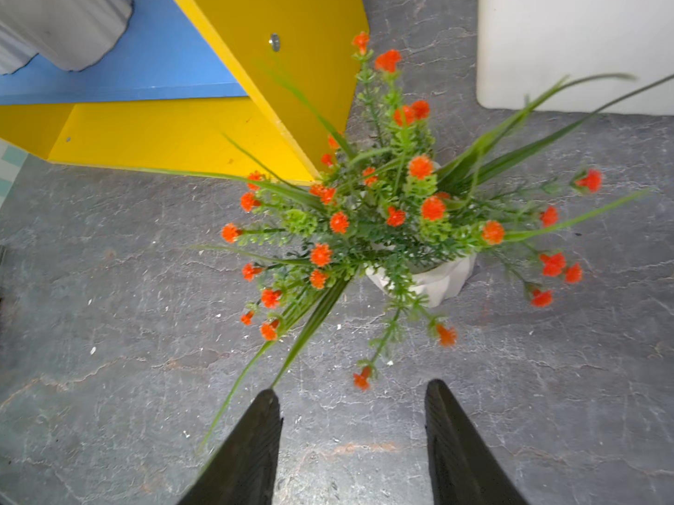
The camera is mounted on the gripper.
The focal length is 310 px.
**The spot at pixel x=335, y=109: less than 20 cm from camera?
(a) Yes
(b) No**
(b) No

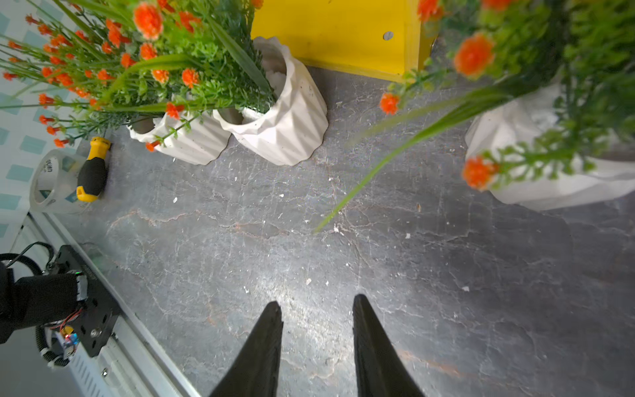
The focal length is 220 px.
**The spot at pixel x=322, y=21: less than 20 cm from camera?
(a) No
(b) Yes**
(a) No

